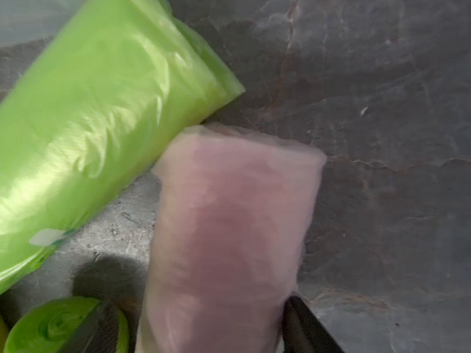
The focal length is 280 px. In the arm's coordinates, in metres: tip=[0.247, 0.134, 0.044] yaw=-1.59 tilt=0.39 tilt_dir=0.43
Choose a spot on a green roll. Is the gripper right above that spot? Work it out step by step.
Green roll: pixel (62, 147)
Spot straight below the gripper: (212, 269)
Gap right in the image ≈ -0.044 m
Gap up in the image ≈ 0.056 m
Image right, in the arm's axes = (cos(yaw), sin(yaw)) = (cos(-1.59), sin(-1.59)) = (-0.019, -1.000)
Image up, in the arm's axes = (-sin(yaw), cos(yaw)) = (1.000, -0.019)
Move = gap right × image right + gap up × image up = -0.044 × (-0.019, -1.000) + 0.056 × (1.000, -0.019) = (0.057, 0.043) m
Goal = tip + move = (0.247, 0.134) + (0.057, 0.043) = (0.304, 0.177) m
Length of the move = √(0.057² + 0.043²) = 0.071 m
Lined up (within 0.02 m)? 0.071 ≥ 0.02, so no
